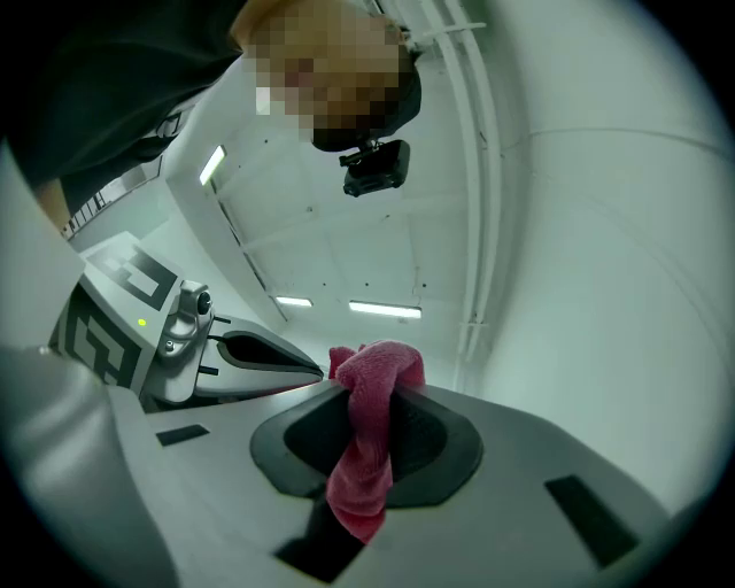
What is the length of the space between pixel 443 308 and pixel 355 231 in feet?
6.07

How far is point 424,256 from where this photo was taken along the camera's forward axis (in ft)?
7.54

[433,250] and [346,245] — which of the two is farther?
[346,245]

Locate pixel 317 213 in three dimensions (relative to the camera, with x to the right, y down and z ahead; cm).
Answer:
(-79.0, -125.9, 250.4)

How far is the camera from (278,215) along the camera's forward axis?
2806 millimetres

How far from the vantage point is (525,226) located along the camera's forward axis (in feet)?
3.74

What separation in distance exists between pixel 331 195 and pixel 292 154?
89.6cm

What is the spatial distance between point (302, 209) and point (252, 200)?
1.33 metres

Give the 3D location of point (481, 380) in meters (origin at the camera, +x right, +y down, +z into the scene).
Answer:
(1.863, 1.427, 2.398)

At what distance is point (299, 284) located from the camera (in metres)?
3.86

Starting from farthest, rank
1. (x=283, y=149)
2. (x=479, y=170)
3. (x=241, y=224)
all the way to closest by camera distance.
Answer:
1. (x=241, y=224)
2. (x=283, y=149)
3. (x=479, y=170)

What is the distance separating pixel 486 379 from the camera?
2228mm

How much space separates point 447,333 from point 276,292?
436.7cm

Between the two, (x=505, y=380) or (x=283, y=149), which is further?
(x=283, y=149)

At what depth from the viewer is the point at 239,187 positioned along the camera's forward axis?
8.918ft

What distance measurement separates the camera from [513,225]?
1.40 metres

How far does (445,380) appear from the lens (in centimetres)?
256.4

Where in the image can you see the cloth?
[368, 443]
